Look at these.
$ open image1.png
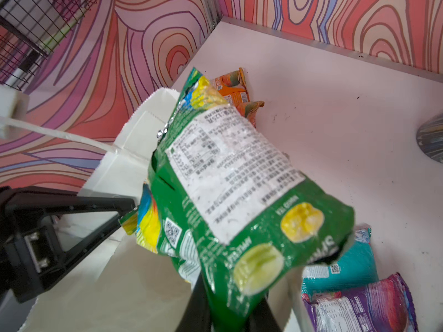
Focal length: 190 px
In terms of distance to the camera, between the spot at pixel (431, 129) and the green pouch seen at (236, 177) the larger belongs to the spot at pixel (431, 129).
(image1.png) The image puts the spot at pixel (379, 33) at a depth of 0.390 metres.
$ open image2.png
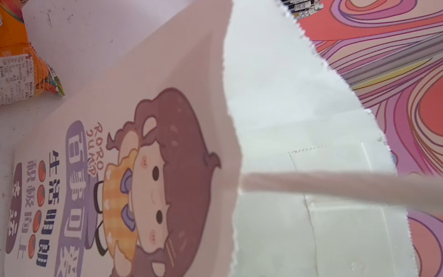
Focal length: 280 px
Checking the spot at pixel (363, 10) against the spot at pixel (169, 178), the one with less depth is the spot at pixel (169, 178).
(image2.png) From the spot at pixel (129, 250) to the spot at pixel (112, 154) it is 0.043 metres.
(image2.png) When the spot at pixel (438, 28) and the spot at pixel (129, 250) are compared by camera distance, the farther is the spot at pixel (438, 28).
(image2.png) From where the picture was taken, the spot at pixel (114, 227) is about 0.115 metres away.
